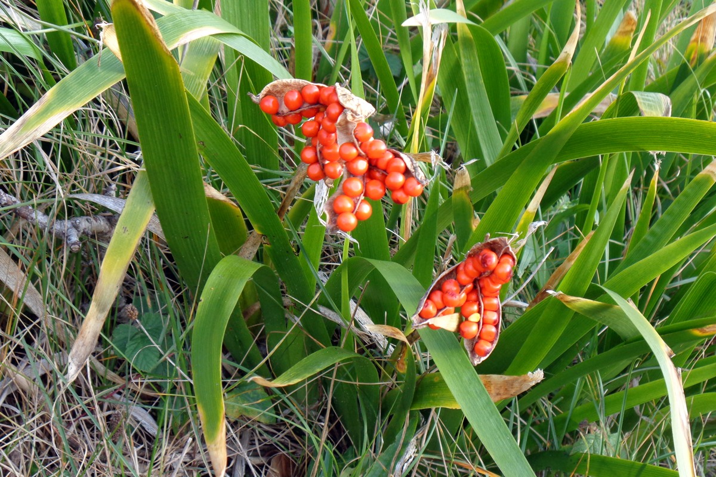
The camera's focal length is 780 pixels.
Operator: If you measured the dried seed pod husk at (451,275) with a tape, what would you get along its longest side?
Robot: Approx. 4.8 cm.
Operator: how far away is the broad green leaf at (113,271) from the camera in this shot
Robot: Approx. 33.1 cm.
